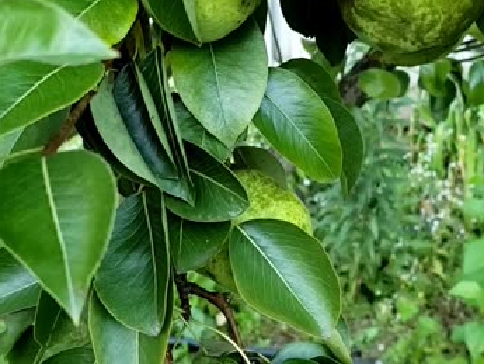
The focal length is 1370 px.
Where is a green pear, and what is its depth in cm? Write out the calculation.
Pixel: (260, 210)
Edge pixels: (213, 278), (282, 187)
Size in pixels = √((282 − 213)² + (278 − 187)²) = 114 px
True size ≈ 6.7 cm
Depth = focal length × true size ÷ size in pixels = 1370 × 6.7 ÷ 114 = 80.5 cm
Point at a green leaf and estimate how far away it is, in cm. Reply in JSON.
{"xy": [0, 44], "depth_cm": 50.9}
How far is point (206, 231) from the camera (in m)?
0.73
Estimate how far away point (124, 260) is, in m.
0.69
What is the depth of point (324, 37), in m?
0.87
